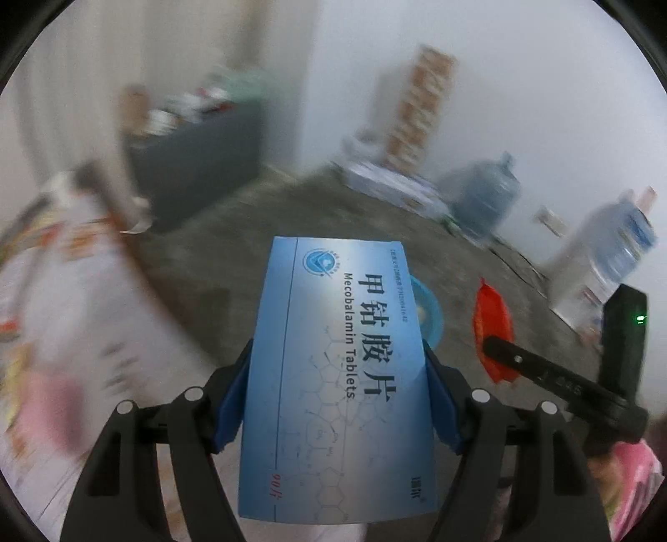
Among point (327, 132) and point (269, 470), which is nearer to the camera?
point (269, 470)

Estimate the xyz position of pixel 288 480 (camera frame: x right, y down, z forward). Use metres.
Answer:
(-0.015, 0.065, 0.064)

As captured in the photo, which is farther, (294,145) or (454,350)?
(294,145)

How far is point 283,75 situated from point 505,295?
4.621ft

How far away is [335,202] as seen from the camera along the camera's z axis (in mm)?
1141

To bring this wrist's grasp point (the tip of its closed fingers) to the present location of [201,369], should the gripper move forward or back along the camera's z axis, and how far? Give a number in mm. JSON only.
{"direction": "forward", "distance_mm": 65}

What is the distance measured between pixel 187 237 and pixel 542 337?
1.627m

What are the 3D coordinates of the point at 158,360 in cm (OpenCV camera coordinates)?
(-16.0, 7.3, 18.8)

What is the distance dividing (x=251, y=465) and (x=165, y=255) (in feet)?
3.145

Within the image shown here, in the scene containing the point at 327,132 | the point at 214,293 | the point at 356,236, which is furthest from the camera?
the point at 327,132

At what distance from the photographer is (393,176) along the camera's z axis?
1211 millimetres

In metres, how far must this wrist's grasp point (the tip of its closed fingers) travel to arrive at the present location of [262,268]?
0.763

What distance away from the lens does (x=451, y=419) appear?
0.217ft

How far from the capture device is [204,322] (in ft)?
2.276

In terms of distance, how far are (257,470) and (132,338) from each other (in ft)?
0.703

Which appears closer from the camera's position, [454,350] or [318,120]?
[454,350]

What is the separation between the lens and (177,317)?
68.3 centimetres

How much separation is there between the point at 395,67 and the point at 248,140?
3.111 ft

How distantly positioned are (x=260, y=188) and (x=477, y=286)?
108.6 centimetres

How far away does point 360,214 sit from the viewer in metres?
1.123

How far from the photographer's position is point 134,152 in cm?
55.9

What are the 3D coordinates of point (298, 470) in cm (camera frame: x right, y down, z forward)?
(-1.1, 6.2, 6.7)

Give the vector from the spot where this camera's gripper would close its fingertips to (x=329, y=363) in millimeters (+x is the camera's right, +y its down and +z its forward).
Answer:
(-1, -4, -39)

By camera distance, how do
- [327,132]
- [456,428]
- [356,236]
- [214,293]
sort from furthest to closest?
1. [327,132]
2. [356,236]
3. [214,293]
4. [456,428]

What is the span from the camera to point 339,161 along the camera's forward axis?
4.318 ft

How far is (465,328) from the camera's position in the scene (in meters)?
0.851

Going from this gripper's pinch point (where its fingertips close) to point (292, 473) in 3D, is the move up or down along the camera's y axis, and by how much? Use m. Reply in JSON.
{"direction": "down", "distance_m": 0.028}
